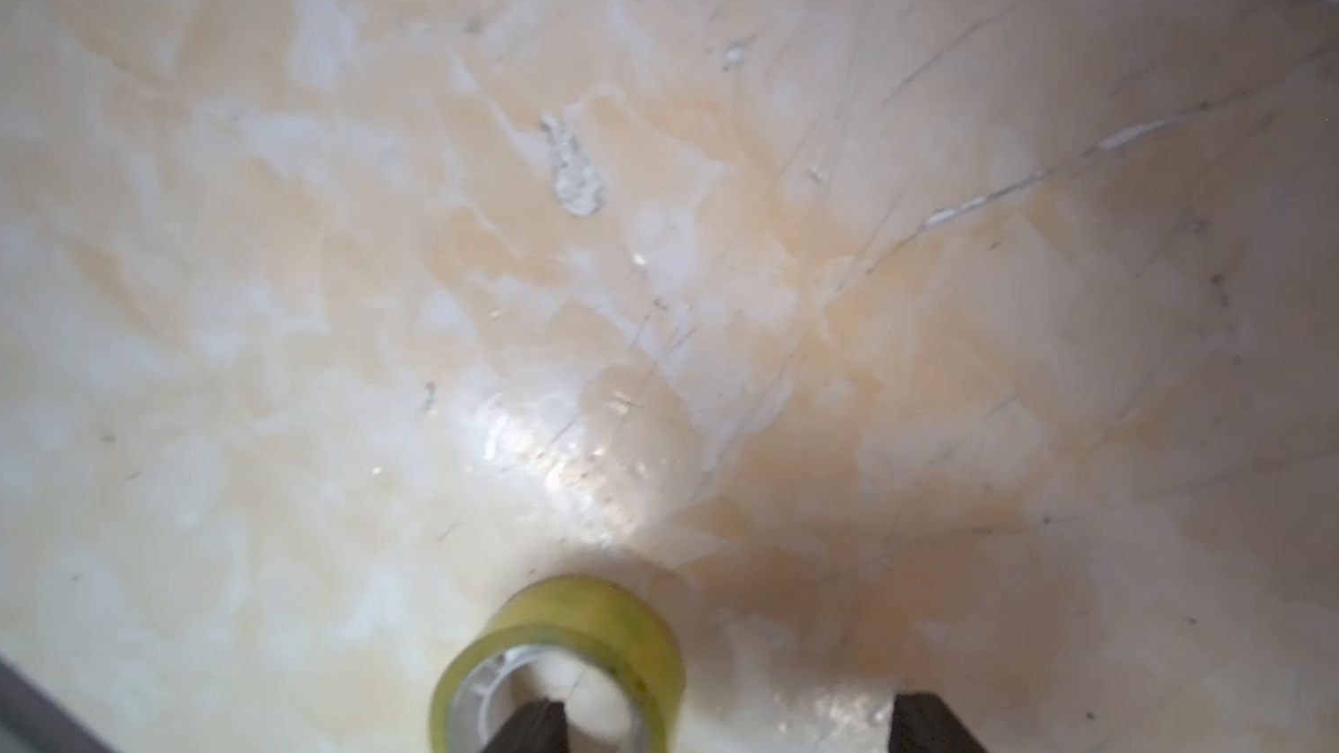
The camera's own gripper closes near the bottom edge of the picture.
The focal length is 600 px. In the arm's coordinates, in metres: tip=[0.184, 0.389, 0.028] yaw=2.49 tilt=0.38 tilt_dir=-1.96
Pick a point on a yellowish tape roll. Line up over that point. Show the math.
Yellowish tape roll: pixel (576, 617)
Where the gripper would land: (729, 686)
Gap right in the image ≈ -0.026 m
Gap up in the image ≈ 0.017 m
Image right, in the arm's axes = (cos(yaw), sin(yaw)) = (cos(2.49), sin(2.49)) = (-0.795, 0.606)
Image up, in the arm's axes = (-sin(yaw), cos(yaw)) = (-0.606, -0.795)
Move = gap right · image right + gap up · image up = -0.026 · (-0.795, 0.606) + 0.017 · (-0.606, -0.795) = (0.010, -0.029) m
Goal = tip + move = (0.184, 0.389) + (0.010, -0.029) = (0.194, 0.360) m
Distance to move = √(0.010² + (-0.029)²) = 0.031 m
Lined up before the move (within 0.02 m)? 0.031 ≥ 0.02, so no
